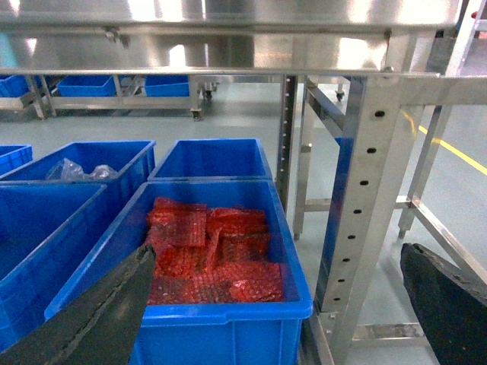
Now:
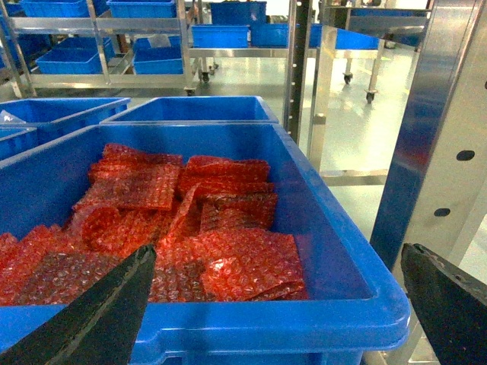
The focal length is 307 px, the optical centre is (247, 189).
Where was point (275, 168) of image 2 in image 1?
[268, 214]
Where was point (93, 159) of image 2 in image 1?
[149, 208]
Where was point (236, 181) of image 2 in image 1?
[244, 224]
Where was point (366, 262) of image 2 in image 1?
[302, 287]
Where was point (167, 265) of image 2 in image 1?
[211, 283]
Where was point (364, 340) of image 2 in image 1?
[295, 315]
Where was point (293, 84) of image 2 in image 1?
[284, 137]
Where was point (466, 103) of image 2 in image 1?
[348, 217]
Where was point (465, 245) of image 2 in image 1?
[369, 271]
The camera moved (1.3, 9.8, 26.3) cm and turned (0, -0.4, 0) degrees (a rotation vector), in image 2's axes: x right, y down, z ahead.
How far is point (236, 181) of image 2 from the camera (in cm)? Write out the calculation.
In image 1: (244, 224)
Lens distortion: small
Without the rotation = (244, 224) rotated by (0, 0.4, 0) degrees = (246, 224)
Shift in y = 224 - 181 = 43 px
Pixels from centre = 224 - 189 = 35 px
Depth = (focal length × move down - pixels from centre × move ahead) / shift = (307 × 9.8 - 35 × 26.3) / 43 = (3008.6 - 920.5) / 43 = 2088.1 / 43 = 48.6 cm
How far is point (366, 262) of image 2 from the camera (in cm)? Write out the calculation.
In image 1: (302, 287)
Lens distortion: small
Without the rotation = (302, 287) rotated by (0, 0.4, 0) degrees = (304, 287)
Shift in x = 304 - 366 = -62 px
Pixels from centre = 304 - 247 = 57 px
Depth = (focal length × move right - pixels from centre × move ahead) / shift = (307 × 1.3 - 57 × 26.3) / (-62) = (399.1 - 1499.1) / (-62) = -1100 / (-62) = 17.7 cm
